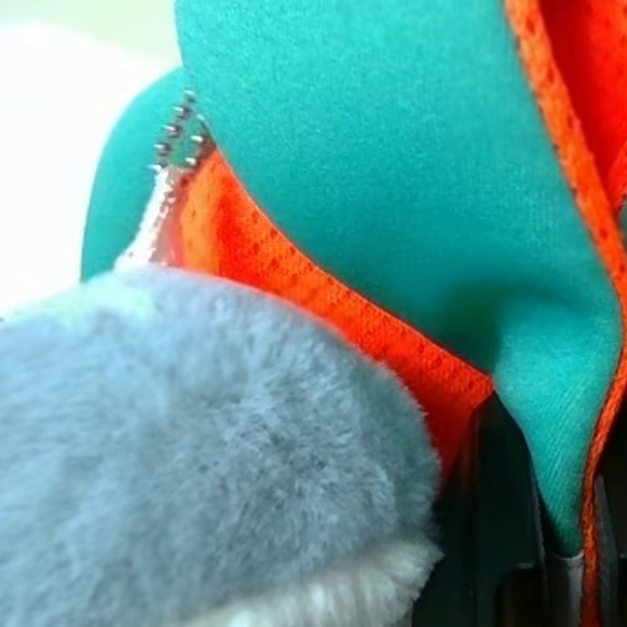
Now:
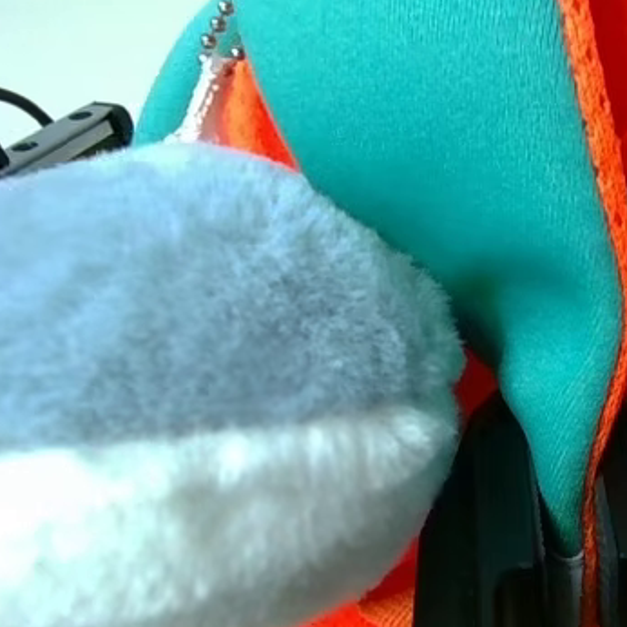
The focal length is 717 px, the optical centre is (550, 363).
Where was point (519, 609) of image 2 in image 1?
on the gripper
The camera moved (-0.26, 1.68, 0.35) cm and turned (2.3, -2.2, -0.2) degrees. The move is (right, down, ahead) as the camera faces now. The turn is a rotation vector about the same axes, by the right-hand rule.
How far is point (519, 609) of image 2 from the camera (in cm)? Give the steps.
Match in image 1: it moves with the camera, so can't triangulate
Depth by eye ≈ 8.5 cm
